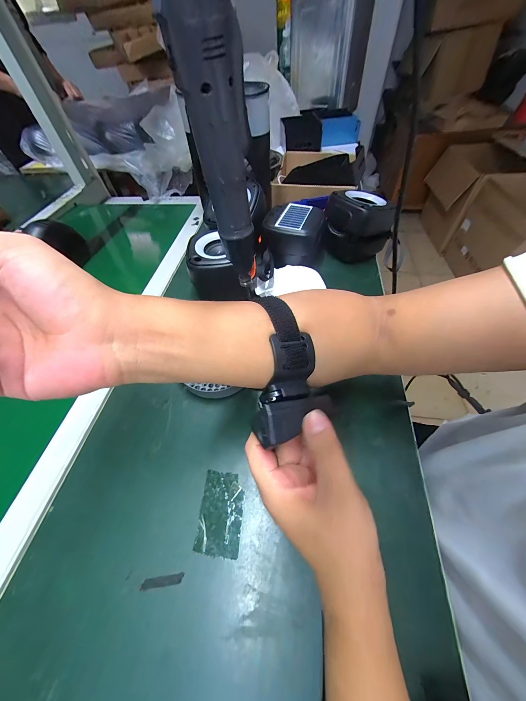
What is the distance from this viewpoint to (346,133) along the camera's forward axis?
0.88 metres

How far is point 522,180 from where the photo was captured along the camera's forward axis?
4.081 feet

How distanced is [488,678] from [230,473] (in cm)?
25.1

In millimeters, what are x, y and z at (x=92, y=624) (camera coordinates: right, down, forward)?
(-146, 235, 214)

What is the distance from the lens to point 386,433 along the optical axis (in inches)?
11.79

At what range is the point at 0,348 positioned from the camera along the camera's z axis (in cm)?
15.6

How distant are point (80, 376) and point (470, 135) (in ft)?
7.54

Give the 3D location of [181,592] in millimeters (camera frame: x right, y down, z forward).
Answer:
(-73, 218, 225)

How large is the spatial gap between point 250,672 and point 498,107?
2611mm

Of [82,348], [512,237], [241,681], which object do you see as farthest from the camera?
[512,237]

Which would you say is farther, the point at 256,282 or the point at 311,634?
the point at 256,282

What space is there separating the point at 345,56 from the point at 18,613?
5.919ft

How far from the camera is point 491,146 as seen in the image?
1.52 meters

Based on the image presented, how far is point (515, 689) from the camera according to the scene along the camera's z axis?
168mm

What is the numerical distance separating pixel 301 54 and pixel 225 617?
157.7 centimetres

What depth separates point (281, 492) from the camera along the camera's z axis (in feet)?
0.62

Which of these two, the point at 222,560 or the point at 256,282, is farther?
the point at 256,282

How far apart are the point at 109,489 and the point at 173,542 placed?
9.7 cm

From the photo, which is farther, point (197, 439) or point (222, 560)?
point (197, 439)

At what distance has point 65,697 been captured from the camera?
0.622ft

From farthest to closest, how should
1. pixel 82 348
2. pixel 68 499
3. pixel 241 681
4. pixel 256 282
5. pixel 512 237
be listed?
pixel 512 237 → pixel 256 282 → pixel 68 499 → pixel 241 681 → pixel 82 348

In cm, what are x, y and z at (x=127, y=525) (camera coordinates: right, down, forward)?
(-14.0, 18.1, 25.9)

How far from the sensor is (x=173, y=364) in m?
0.17
